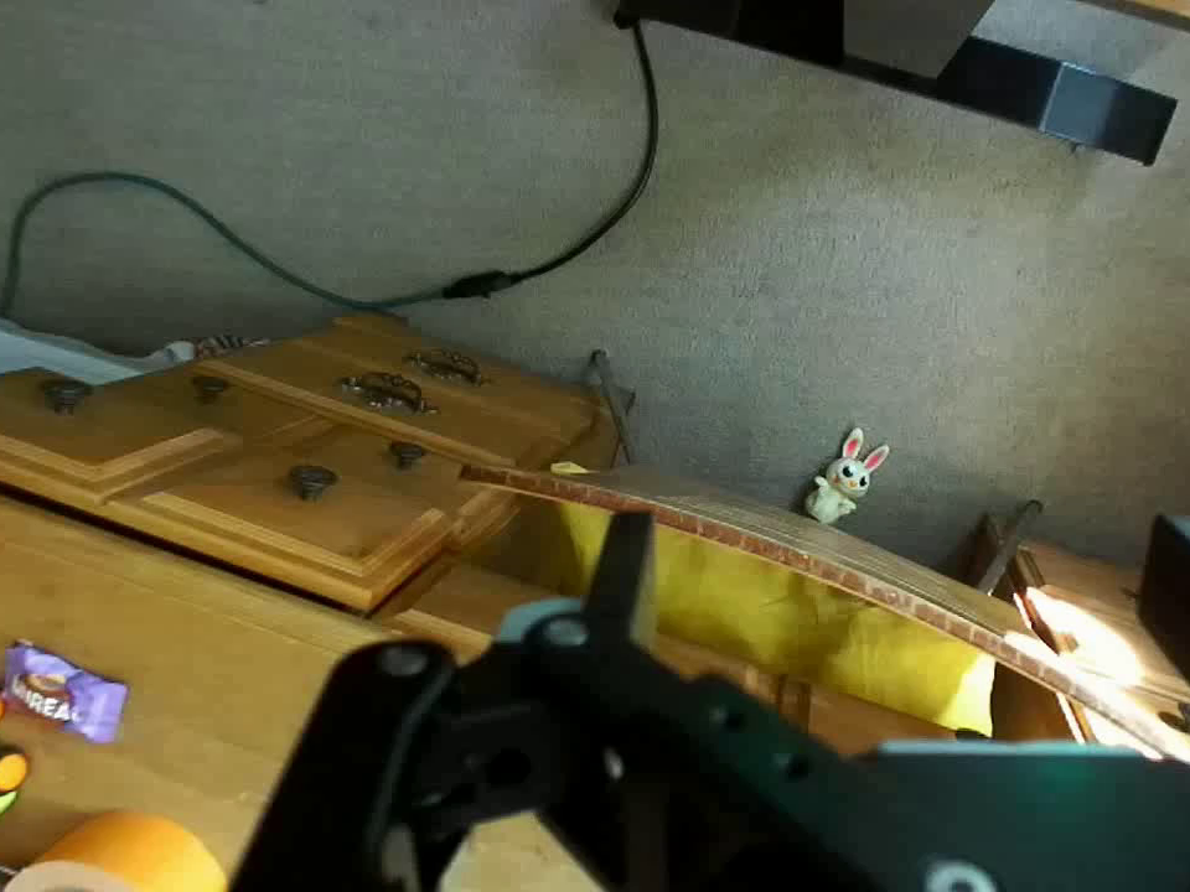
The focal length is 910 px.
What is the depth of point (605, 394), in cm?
123.6
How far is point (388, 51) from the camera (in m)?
1.154
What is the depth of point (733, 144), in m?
1.141
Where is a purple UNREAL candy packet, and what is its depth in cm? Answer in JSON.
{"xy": [50, 685], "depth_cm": 54.5}
